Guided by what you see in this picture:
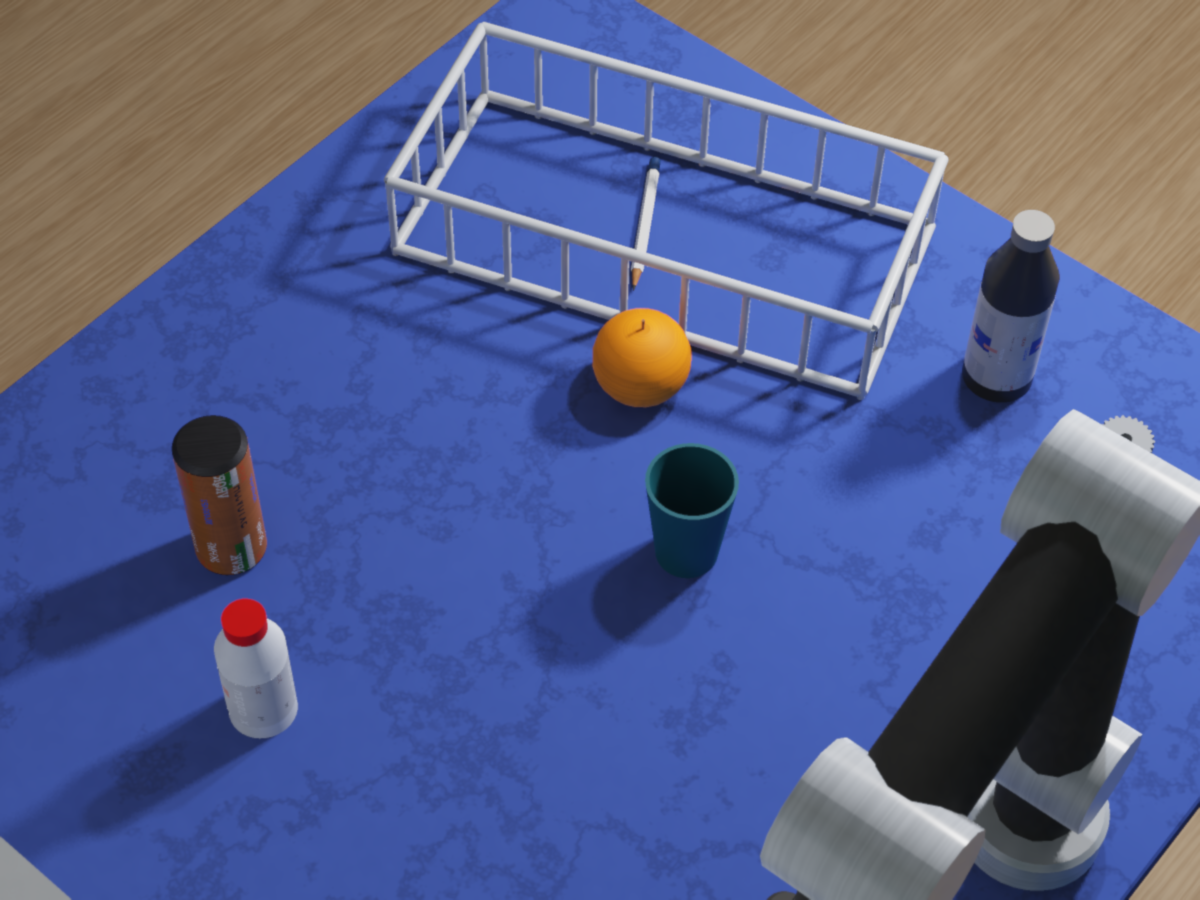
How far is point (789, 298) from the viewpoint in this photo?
1738 millimetres

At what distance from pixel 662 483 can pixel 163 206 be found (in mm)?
1550

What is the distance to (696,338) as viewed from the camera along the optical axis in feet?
5.959

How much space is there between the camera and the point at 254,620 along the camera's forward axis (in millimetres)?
1528

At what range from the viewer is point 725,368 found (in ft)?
5.947

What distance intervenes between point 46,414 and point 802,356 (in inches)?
23.18

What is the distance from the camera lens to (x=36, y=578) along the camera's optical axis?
169.0 centimetres

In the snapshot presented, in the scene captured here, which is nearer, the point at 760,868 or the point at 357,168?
the point at 760,868

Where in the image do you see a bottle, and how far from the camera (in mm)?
[1012,311], 1707 mm

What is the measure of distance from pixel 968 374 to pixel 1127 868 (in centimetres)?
42.2

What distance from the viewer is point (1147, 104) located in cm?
317.6

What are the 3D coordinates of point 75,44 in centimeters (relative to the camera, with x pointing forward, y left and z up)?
(322.3, 73.8, 57.0)

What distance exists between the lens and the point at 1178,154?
312.0 centimetres

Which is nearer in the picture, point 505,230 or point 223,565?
point 223,565

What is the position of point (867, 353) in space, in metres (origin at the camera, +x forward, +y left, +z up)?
(1.748, -0.204, 0.074)

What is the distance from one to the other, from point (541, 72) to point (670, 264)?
26.7cm

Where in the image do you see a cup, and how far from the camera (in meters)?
(690, 493), 1.691 meters

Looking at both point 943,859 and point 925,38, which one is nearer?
point 943,859

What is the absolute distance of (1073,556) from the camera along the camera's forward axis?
3.781 feet
